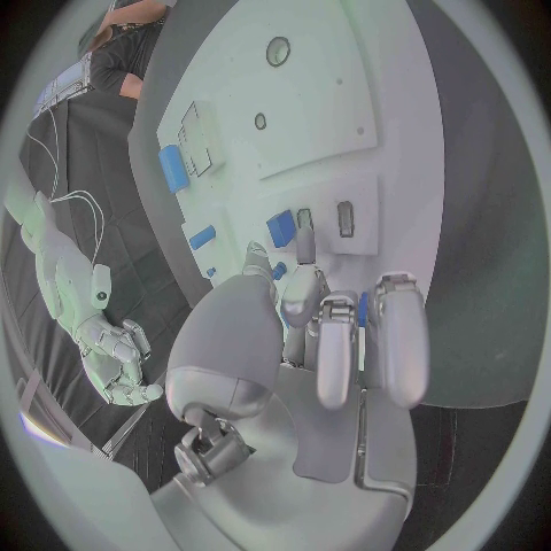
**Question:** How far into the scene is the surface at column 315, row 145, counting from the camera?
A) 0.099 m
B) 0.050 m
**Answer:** A

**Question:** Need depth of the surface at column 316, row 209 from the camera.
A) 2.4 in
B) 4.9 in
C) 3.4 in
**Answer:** B

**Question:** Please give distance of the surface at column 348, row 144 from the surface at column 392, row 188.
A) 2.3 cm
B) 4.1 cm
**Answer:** B

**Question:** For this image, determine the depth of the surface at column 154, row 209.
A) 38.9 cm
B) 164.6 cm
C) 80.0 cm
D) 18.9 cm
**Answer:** A

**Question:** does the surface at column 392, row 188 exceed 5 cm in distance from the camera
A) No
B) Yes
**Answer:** B

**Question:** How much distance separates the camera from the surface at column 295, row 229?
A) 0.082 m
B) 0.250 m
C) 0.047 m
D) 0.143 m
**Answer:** D

